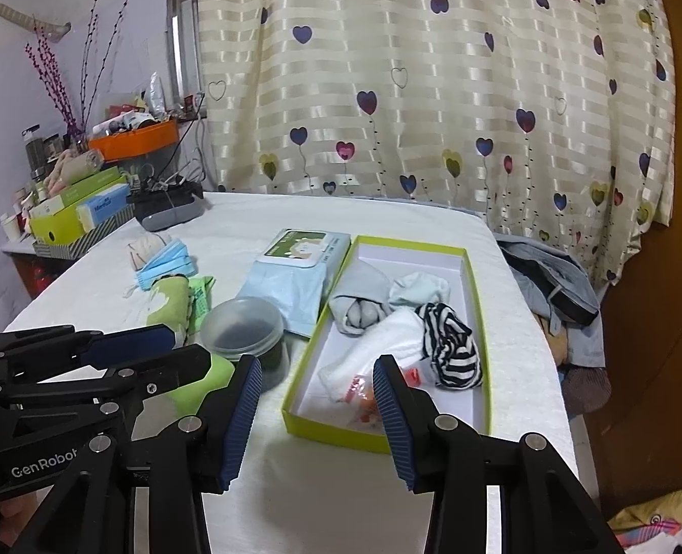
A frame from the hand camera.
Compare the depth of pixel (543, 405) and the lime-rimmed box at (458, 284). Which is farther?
The lime-rimmed box at (458, 284) is the more distant one.
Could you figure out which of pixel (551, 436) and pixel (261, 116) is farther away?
Pixel (261, 116) is more distant.
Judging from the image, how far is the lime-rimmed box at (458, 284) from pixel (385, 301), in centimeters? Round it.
They're about 14 centimeters apart.
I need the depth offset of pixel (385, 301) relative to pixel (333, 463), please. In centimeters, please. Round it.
by 10 centimeters
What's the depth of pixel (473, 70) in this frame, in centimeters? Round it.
Approximately 57 centimeters.
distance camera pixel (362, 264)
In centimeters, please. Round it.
Close to 33 centimeters.
